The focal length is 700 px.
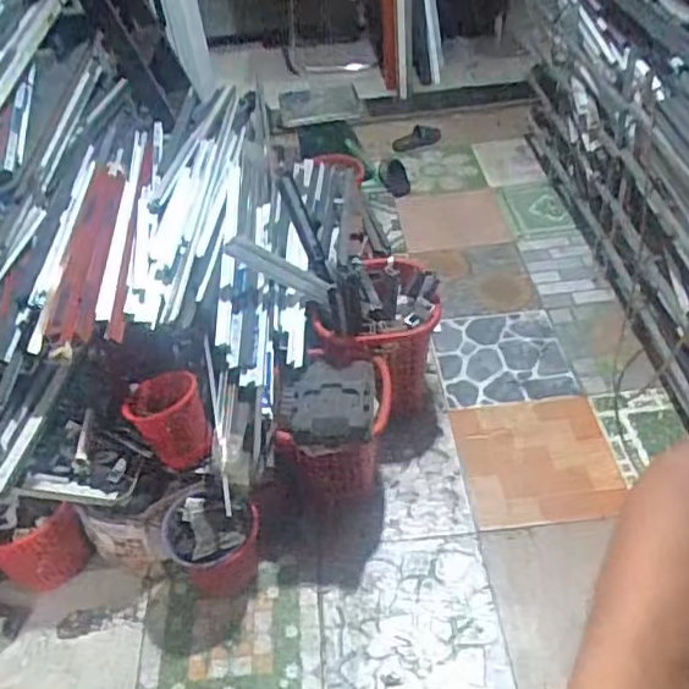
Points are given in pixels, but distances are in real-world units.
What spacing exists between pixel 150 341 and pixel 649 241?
1480 millimetres

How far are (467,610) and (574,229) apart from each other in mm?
1615

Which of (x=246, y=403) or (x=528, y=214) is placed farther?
(x=528, y=214)

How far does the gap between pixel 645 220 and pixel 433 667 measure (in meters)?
1.382

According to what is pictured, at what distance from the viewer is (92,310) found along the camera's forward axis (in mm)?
1421

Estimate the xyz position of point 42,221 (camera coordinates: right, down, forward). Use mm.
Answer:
(-726, -295, 1679)

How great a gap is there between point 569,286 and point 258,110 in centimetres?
125.6

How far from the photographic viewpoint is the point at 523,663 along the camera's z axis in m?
1.521

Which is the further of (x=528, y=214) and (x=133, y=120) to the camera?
(x=528, y=214)

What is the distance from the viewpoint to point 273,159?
233.1 centimetres

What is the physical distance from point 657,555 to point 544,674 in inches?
54.36

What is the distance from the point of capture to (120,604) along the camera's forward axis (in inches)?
64.90

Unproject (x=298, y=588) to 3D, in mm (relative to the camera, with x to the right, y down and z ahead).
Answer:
(-109, 582, 1668)

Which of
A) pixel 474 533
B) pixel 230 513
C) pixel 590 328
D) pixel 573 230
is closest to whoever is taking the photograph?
pixel 230 513

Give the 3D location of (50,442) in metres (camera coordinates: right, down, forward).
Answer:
(-0.628, 0.210, 1.494)

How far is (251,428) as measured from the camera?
155.7 cm

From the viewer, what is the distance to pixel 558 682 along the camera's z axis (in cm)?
147.7

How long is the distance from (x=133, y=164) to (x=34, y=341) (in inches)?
25.53

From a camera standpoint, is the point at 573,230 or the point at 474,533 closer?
the point at 474,533

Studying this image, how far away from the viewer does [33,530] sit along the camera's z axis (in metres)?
1.556

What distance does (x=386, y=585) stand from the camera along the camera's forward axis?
1.661 metres

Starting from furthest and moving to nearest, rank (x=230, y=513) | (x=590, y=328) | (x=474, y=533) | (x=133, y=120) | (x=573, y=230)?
(x=573, y=230) → (x=590, y=328) → (x=133, y=120) → (x=474, y=533) → (x=230, y=513)

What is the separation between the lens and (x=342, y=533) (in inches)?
68.43
